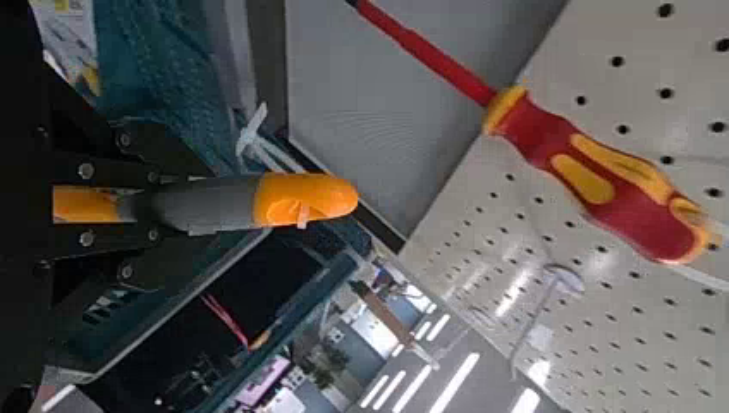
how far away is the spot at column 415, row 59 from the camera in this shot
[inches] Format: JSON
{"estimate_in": 12.8}

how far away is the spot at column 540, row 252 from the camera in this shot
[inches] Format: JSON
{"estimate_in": 12.9}

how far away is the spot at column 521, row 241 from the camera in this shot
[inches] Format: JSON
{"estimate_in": 13.2}

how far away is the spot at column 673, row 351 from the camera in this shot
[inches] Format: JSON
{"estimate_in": 11.7}

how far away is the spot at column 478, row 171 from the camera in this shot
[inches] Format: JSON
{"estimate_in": 12.5}

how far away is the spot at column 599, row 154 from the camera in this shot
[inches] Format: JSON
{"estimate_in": 5.9}

